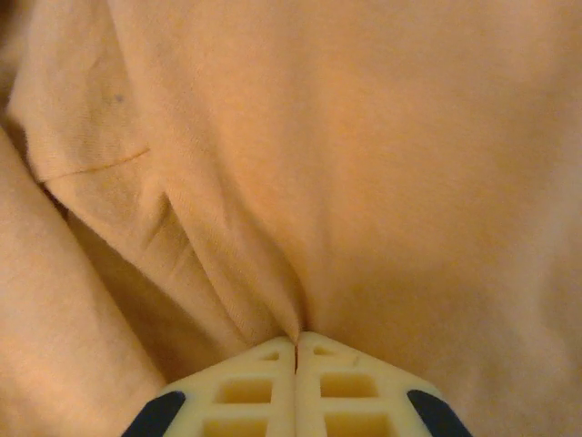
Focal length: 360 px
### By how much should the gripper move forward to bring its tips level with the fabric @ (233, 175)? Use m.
0.015 meters

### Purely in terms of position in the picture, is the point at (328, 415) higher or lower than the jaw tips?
lower

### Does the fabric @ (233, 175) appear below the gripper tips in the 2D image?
no

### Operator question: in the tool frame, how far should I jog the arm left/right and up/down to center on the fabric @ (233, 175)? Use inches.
left: 0.6 inches and up: 1.7 inches

